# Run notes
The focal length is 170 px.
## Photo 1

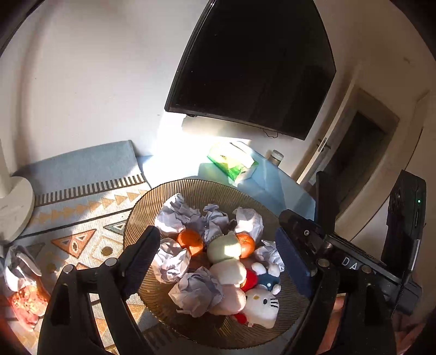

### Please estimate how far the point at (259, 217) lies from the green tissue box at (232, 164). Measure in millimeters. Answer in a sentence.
distance from the point at (259, 217) to the green tissue box at (232, 164) is roughly 230 mm

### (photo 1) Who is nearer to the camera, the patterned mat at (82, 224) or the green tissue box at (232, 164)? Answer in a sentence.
Of the patterned mat at (82, 224) and the green tissue box at (232, 164), the lower depth value goes to the patterned mat.

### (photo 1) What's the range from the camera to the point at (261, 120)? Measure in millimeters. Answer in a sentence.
The distance between the lens and the point at (261, 120) is 476 mm.

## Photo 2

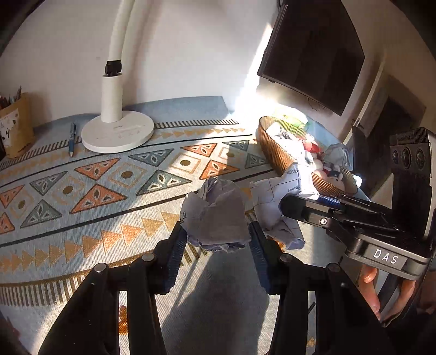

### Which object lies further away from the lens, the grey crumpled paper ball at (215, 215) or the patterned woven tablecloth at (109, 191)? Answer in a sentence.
Between the grey crumpled paper ball at (215, 215) and the patterned woven tablecloth at (109, 191), the greater distance from the camera belongs to the patterned woven tablecloth.

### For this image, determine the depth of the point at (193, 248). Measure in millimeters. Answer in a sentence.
The point at (193, 248) has a depth from the camera of 178 mm.

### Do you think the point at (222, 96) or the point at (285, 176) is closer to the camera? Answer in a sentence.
Checking the point at (222, 96) against the point at (285, 176), the one with less depth is the point at (285, 176).

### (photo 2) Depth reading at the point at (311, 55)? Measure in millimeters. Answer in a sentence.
The range from the camera to the point at (311, 55) is 378 mm.

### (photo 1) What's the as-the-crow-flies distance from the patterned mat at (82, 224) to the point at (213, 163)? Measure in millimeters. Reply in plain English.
Straight-line distance, the patterned mat at (82, 224) to the point at (213, 163): 410 mm.

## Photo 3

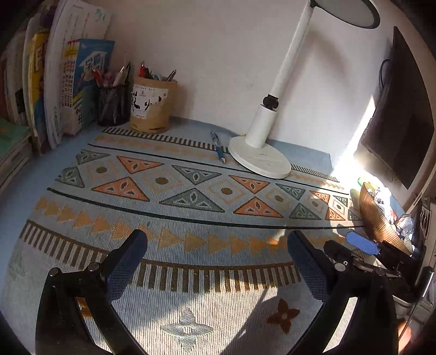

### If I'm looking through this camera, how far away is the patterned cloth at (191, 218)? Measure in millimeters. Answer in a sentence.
The estimated depth of the patterned cloth at (191, 218) from the camera is 199 mm.

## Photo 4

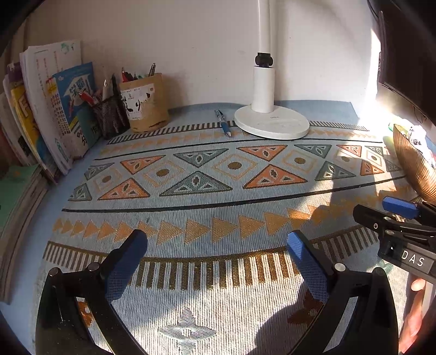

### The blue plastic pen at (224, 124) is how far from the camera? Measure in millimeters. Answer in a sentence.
Looking through the camera, the blue plastic pen at (224, 124) is about 307 mm away.

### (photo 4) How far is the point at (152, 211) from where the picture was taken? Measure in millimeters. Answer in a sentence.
Seen from the camera, the point at (152, 211) lies at a depth of 177 mm.

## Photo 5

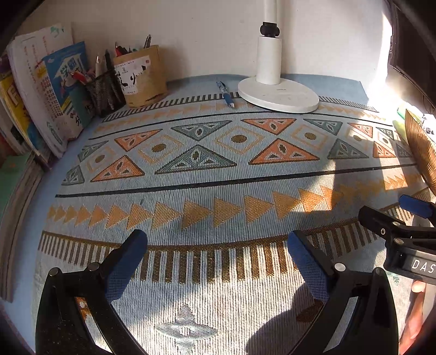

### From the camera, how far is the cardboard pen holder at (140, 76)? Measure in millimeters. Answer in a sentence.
The distance from the camera to the cardboard pen holder at (140, 76) is 238 mm.

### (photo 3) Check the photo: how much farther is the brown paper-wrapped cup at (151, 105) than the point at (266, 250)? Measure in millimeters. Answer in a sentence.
The offset in depth of the brown paper-wrapped cup at (151, 105) relative to the point at (266, 250) is 101 mm.

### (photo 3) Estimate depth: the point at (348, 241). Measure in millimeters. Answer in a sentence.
The point at (348, 241) lies at roughly 174 mm from the camera.

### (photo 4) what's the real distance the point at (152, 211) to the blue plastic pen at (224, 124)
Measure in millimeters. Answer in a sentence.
The segment joining the point at (152, 211) and the blue plastic pen at (224, 124) has a length of 212 mm.

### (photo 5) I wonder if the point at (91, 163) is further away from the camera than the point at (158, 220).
yes

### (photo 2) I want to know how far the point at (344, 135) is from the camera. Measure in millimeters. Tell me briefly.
The depth of the point at (344, 135) is 1453 mm.

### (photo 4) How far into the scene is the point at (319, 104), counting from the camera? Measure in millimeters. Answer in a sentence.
Along the camera's viewing axis, the point at (319, 104) is 365 mm out.

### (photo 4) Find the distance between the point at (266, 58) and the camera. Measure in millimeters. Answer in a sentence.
Relative to the camera, the point at (266, 58) sits at a depth of 251 mm.

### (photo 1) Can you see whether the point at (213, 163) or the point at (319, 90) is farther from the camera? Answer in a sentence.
Out of the point at (213, 163) and the point at (319, 90), the one further from the camera is the point at (319, 90).

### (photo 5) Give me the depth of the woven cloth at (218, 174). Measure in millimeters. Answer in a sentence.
The estimated depth of the woven cloth at (218, 174) from the camera is 163 mm.

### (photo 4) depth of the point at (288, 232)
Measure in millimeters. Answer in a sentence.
The point at (288, 232) lies at roughly 146 mm from the camera.

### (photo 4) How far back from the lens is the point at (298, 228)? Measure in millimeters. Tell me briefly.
The scene depth at the point at (298, 228) is 148 mm.

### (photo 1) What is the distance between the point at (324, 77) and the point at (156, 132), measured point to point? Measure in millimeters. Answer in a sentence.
The distance of the point at (324, 77) from the point at (156, 132) is about 868 mm.

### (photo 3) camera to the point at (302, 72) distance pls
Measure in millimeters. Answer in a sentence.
Relative to the camera, the point at (302, 72) sits at a depth of 333 mm.

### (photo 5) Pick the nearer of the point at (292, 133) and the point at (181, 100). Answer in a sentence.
Of the point at (292, 133) and the point at (181, 100), nearest the camera position is the point at (292, 133).

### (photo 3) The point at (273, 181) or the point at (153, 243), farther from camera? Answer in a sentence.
Out of the point at (273, 181) and the point at (153, 243), the one further from the camera is the point at (273, 181).

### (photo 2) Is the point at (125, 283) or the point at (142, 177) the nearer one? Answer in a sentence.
In the comparison between the point at (125, 283) and the point at (142, 177), the closer to the camera is the point at (125, 283).

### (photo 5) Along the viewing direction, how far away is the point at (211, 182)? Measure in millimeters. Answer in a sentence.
Measured from the camera, the point at (211, 182) is 158 mm away.

